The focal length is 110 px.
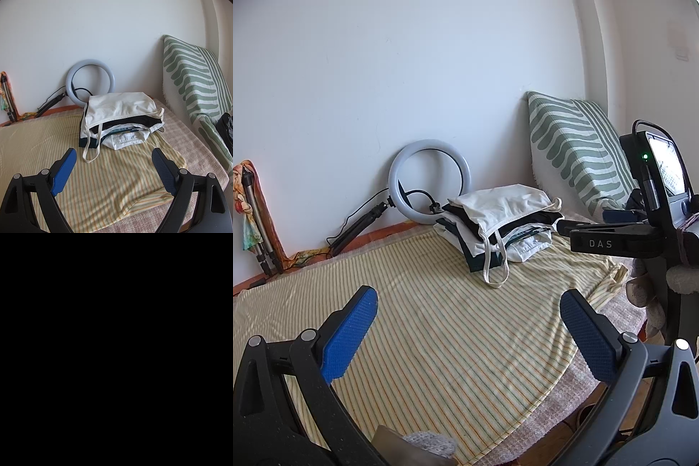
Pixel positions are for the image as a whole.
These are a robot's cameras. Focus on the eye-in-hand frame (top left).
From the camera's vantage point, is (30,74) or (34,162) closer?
(34,162)

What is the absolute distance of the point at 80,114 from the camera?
0.480 meters

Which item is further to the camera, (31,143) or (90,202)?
(31,143)

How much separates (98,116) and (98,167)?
0.466 feet

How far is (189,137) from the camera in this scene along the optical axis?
0.346m

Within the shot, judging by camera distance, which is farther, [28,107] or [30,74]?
[28,107]

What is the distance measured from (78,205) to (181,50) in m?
0.766

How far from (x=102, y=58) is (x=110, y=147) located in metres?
0.432

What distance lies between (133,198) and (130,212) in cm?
3.5

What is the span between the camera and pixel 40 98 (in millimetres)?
521

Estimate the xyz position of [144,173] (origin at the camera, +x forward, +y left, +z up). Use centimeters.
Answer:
(24.2, -7.0, -14.2)

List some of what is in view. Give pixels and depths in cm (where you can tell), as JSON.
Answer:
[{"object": "tripod", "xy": [7, 97]}, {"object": "strap", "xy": [84, 153], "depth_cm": 29.9}, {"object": "pillow", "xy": [197, 75], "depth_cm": 43.8}]

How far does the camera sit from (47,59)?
0.427 metres

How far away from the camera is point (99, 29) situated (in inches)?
16.32

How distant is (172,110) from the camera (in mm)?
535

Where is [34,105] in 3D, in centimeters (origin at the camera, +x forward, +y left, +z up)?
(52.9, 49.2, 6.8)

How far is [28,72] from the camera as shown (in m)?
0.418

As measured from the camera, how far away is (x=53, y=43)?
39.0 cm
